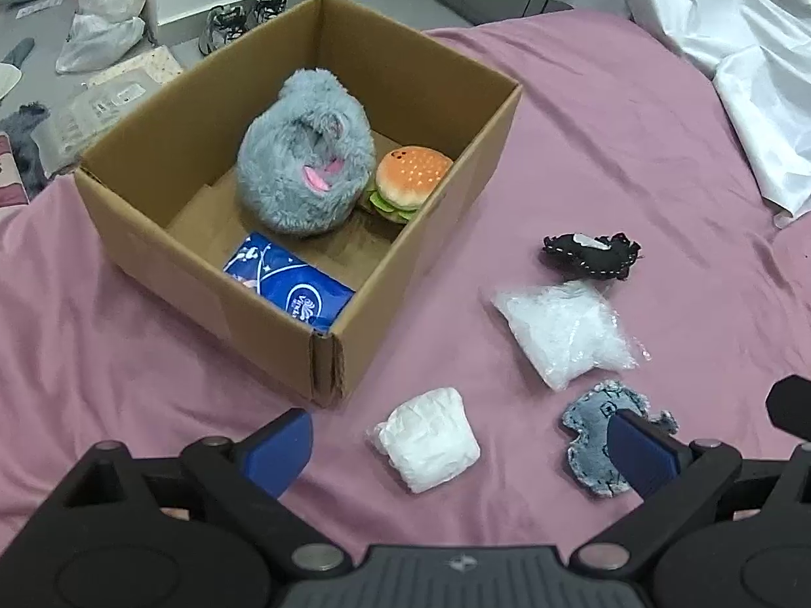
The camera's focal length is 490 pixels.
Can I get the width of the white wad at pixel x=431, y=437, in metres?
0.04m.

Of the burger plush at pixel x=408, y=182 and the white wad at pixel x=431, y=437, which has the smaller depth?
The white wad.

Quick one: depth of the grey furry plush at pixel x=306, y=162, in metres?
0.24m.

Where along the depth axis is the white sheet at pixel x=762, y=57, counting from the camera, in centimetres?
57cm.

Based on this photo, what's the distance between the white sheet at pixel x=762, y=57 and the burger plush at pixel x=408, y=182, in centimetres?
64cm.

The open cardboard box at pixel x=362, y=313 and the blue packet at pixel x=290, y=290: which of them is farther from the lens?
The blue packet.

